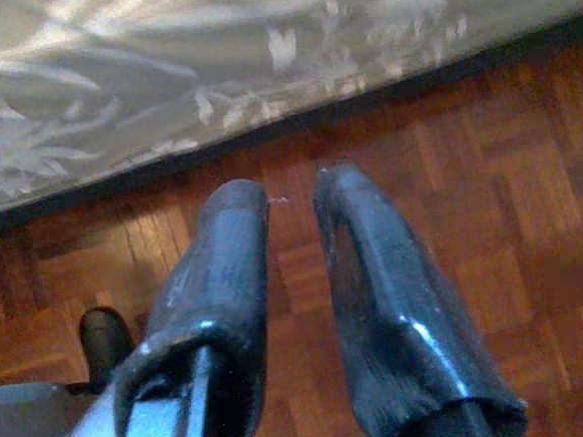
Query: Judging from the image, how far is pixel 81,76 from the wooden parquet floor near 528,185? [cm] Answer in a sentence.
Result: A string stretched from pixel 81,76 to the wooden parquet floor near 528,185 would measure 71.8 cm.
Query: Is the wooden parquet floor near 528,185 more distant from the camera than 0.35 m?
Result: yes
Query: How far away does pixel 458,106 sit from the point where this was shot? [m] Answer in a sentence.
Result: Measured from the camera, pixel 458,106 is 0.701 m away.
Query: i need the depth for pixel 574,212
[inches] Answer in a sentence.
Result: Seen from the camera, pixel 574,212 lies at a depth of 28.6 in.
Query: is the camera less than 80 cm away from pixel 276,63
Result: yes
